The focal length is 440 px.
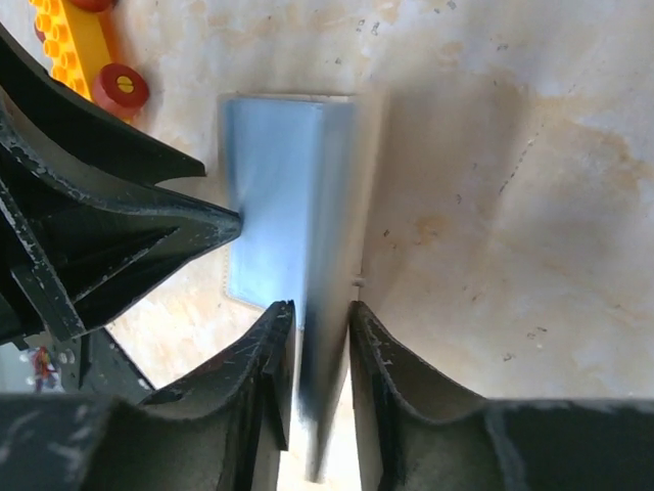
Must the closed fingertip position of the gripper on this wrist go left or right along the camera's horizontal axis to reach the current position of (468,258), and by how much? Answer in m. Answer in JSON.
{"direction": "right", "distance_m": 0.051}

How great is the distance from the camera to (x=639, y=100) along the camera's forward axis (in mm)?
112

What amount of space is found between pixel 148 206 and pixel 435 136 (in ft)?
0.34

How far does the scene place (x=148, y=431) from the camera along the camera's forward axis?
39 millimetres

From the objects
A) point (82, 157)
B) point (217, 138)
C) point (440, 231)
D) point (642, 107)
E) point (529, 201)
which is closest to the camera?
point (642, 107)

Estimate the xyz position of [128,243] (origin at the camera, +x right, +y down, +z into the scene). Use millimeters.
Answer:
(-76, -1, 169)

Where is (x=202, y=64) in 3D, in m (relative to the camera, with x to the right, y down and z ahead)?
(-0.062, -0.090, 0.220)

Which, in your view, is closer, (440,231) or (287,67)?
(440,231)

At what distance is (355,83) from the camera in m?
0.17

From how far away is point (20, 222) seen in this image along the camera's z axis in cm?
12.2

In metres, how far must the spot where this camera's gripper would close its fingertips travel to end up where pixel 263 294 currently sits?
0.07

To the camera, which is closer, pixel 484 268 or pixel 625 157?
pixel 625 157

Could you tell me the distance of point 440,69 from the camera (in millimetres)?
144

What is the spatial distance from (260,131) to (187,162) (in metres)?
0.05

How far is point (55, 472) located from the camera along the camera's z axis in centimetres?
3.0

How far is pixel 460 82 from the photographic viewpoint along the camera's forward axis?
141 mm

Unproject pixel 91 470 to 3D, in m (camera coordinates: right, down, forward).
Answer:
(-0.016, 0.016, 0.030)

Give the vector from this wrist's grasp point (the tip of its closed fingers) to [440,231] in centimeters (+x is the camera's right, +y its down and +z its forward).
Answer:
(4.2, -2.6, 0.6)

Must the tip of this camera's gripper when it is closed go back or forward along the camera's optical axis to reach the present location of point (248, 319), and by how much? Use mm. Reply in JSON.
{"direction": "forward", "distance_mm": 85}

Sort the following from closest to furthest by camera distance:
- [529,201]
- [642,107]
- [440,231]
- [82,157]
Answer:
[642,107] → [529,201] → [440,231] → [82,157]

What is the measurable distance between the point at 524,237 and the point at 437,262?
0.03 m

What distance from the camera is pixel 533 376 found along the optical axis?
0.466ft

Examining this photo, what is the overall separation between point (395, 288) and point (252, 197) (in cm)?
7.7

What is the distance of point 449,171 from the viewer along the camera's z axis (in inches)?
5.84

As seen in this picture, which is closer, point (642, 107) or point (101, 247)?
point (642, 107)

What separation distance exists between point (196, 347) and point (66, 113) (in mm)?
156

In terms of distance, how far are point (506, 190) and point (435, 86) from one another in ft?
0.14
